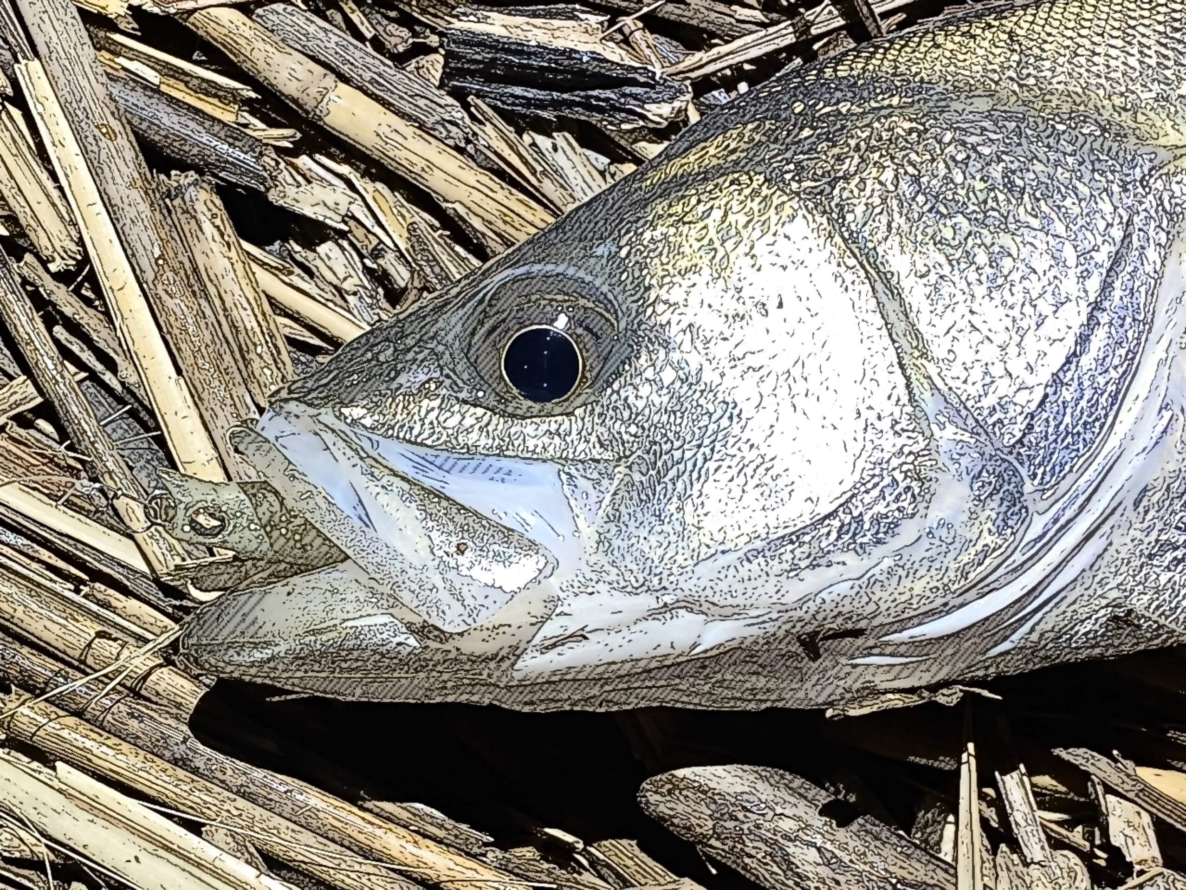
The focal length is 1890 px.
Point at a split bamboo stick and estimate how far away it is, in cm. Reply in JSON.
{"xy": [375, 128], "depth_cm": 33.8}
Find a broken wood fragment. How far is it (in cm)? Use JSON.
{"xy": [107, 228], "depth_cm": 32.7}
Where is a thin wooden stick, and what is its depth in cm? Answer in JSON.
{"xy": [120, 286], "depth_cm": 32.6}
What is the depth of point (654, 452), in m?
0.247
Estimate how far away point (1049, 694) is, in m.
0.330
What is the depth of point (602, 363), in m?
0.250
